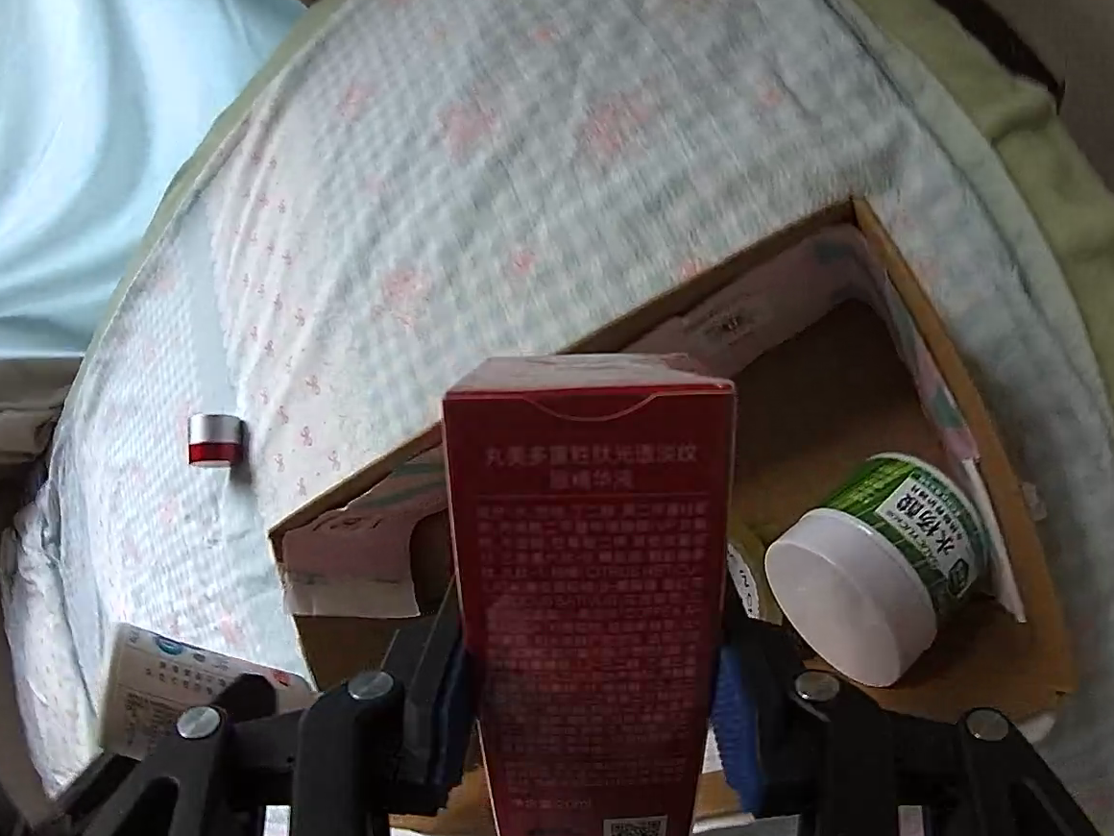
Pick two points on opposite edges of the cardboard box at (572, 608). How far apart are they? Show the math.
Actual size ~ 4.0 cm
Endpoints: (462, 608), (720, 608)
Size in the image = 720 - 462 = 258 px
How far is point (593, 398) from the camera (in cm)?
8.1
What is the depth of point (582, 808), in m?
0.093
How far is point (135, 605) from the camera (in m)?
0.735
